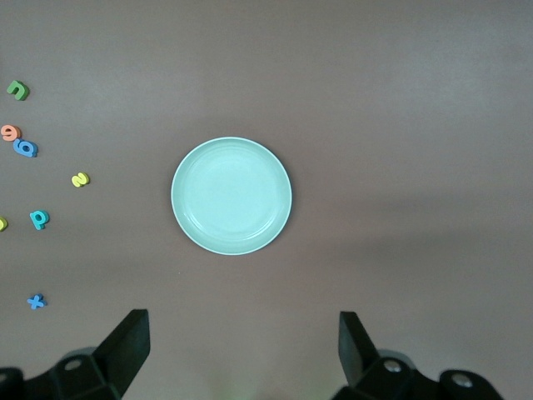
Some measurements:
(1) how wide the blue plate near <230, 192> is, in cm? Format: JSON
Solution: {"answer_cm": 19.9}
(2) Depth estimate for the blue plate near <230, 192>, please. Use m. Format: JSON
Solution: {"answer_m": 0.550}
